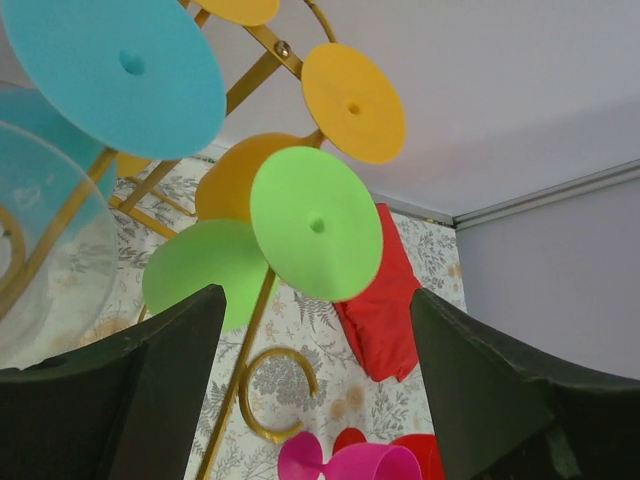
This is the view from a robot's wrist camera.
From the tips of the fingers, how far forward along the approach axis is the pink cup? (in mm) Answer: 6
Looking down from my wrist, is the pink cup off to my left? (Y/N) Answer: N
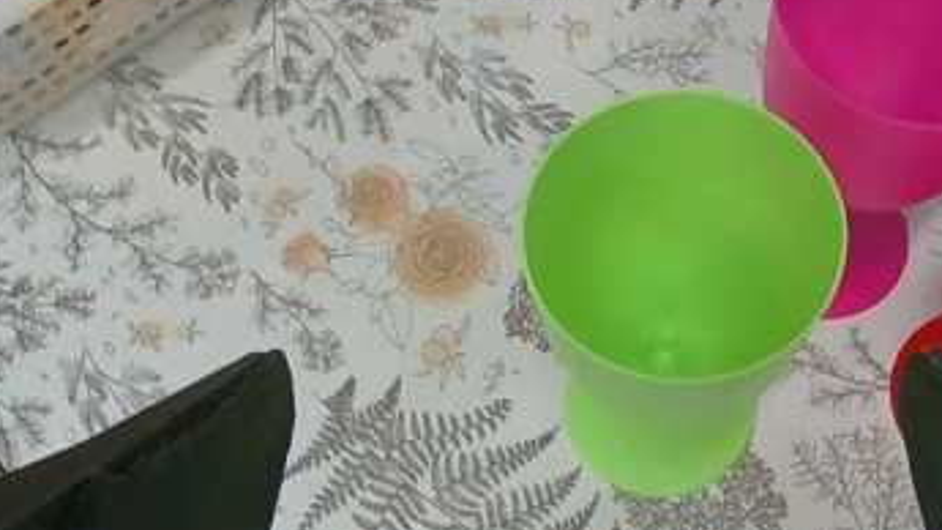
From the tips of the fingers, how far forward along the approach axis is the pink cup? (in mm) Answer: 204
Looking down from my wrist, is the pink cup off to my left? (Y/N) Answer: N
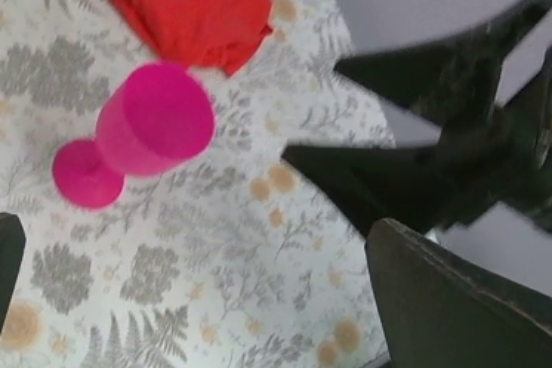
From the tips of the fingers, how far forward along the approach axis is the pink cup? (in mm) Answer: 220
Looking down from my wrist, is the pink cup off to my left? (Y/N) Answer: Y
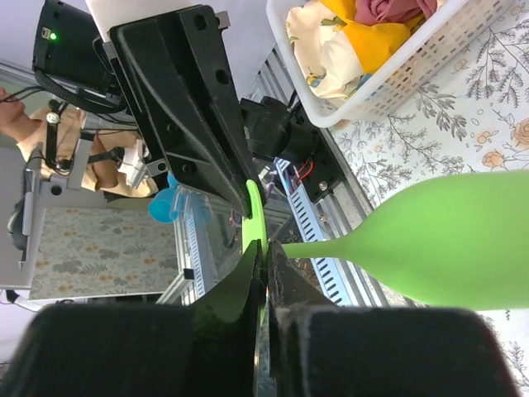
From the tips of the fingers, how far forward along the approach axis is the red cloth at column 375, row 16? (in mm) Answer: 301
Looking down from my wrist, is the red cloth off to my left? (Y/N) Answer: N
